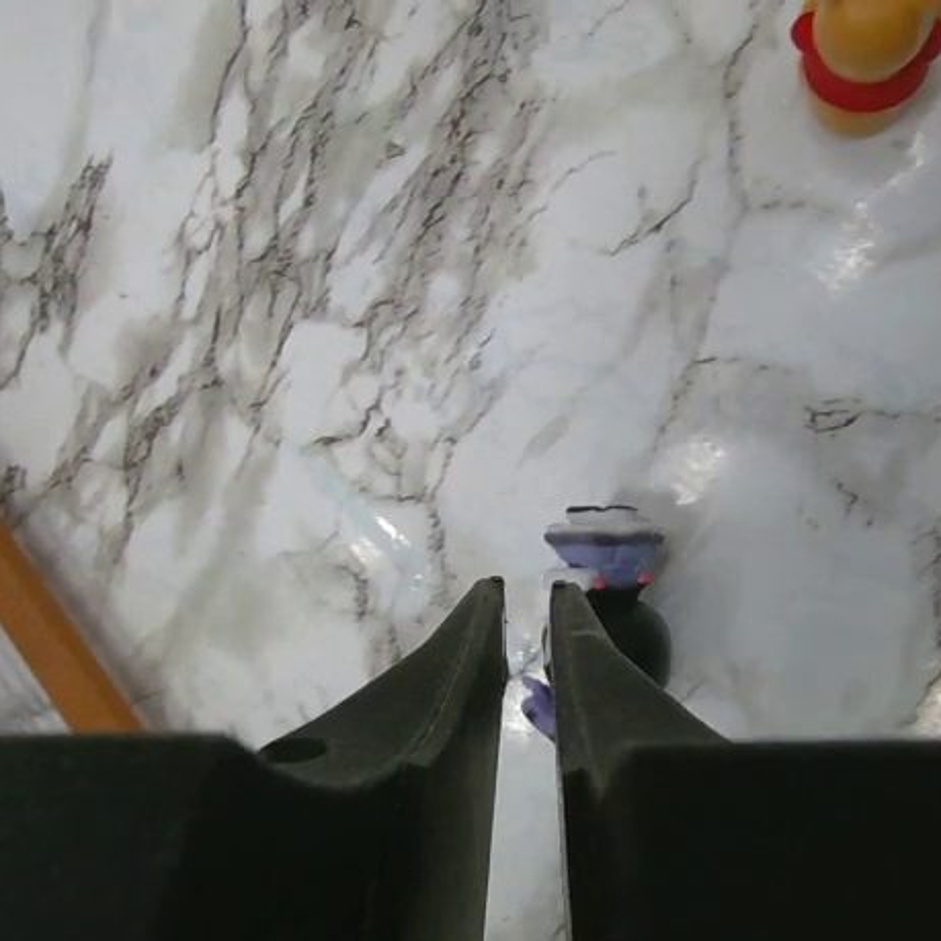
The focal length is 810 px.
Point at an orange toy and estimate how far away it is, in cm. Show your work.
Pixel: (868, 50)
Opposite edges: (802, 68), (927, 68)
Span in the image = 927 − 802 = 125 px
Actual span ≈ 2.6 cm
Depth = focal length × actual span ÷ span in the image = 810 × 2.6 ÷ 125 = 16.8 cm
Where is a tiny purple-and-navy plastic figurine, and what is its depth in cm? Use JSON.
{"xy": [607, 542], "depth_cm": 20.6}
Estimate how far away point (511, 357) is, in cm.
23.4
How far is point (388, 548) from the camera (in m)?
0.254
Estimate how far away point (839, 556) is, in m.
0.206
